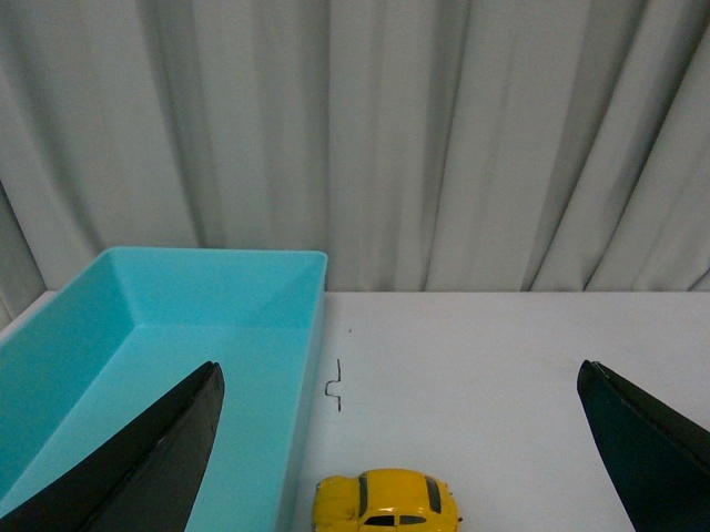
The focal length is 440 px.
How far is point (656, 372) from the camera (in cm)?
47.1
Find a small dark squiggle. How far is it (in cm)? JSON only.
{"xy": [336, 386], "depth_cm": 44.5}
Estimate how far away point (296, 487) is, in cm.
33.3
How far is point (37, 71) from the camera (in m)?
0.426
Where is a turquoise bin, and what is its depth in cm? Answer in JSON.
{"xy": [168, 321], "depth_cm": 52.0}
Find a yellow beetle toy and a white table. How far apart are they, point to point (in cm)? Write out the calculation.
Yellow beetle toy: at (386, 501), depth ~ 29.7 cm
White table: at (499, 355), depth ~ 49.0 cm
Difference in the image plane ~ 15.3 cm
Depth difference = 49.0 - 29.7 = 19.3 cm
Total distance = sqrt(difference in the image plane**2 + depth difference**2) = sqrt(15.3**2 + 19.3**2) = 24.6 cm
